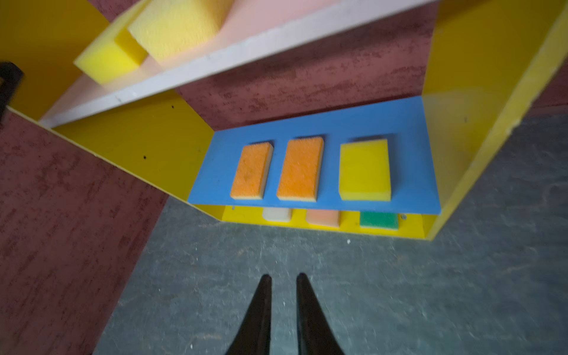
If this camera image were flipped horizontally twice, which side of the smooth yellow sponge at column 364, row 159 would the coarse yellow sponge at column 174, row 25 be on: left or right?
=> Left.
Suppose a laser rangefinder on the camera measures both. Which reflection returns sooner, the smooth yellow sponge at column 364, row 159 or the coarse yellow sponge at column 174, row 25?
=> The coarse yellow sponge.
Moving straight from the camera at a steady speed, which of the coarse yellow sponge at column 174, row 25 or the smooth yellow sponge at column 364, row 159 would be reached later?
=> The smooth yellow sponge.
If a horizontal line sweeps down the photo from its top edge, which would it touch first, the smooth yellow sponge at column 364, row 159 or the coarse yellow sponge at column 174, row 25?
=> The coarse yellow sponge.
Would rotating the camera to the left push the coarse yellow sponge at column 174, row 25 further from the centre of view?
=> No.
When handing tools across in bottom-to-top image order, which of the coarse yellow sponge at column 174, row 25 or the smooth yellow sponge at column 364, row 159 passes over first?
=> The smooth yellow sponge.
